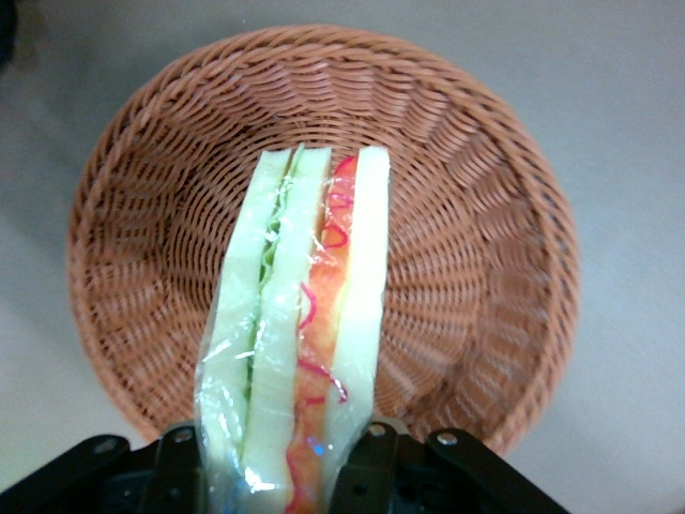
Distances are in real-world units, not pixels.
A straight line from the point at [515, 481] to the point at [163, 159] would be 24.0 centimetres long.
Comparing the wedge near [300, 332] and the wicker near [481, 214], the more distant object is the wicker.
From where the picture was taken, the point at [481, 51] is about 24.7 centimetres away.
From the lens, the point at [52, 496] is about 8.8 centimetres away.
